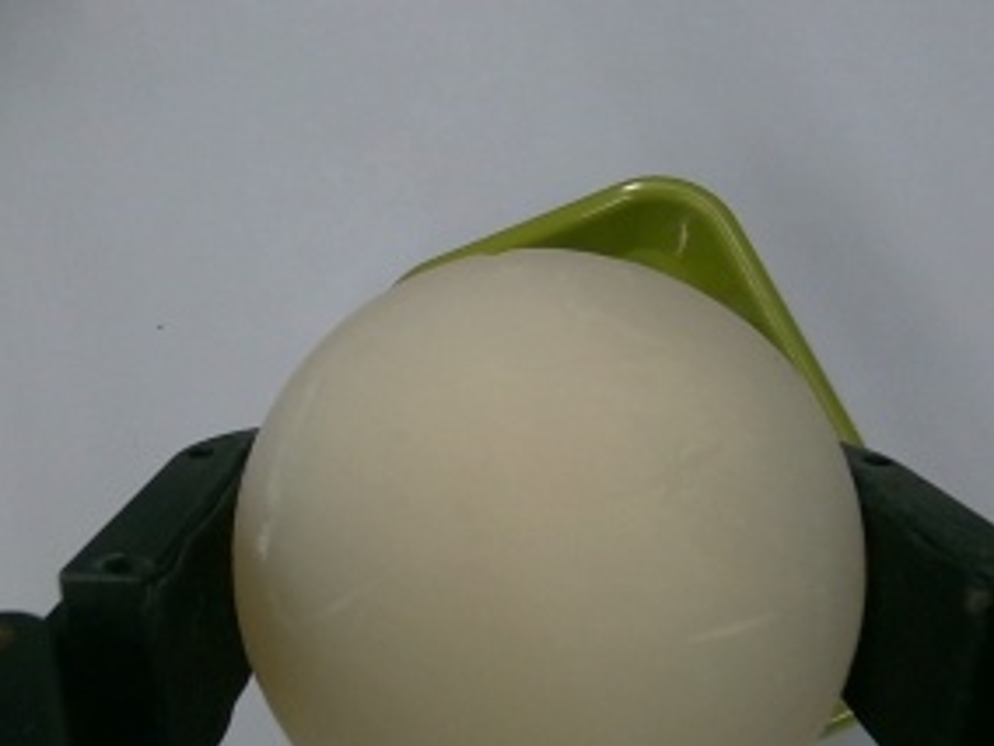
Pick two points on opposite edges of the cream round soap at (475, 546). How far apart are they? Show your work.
Actual size ≈ 6.3 cm
Edges: (236, 546), (859, 546)
Apparent size = 859 - 236 = 623 px
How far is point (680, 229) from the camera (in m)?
0.187
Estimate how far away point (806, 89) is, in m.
0.227
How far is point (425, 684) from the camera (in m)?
0.071
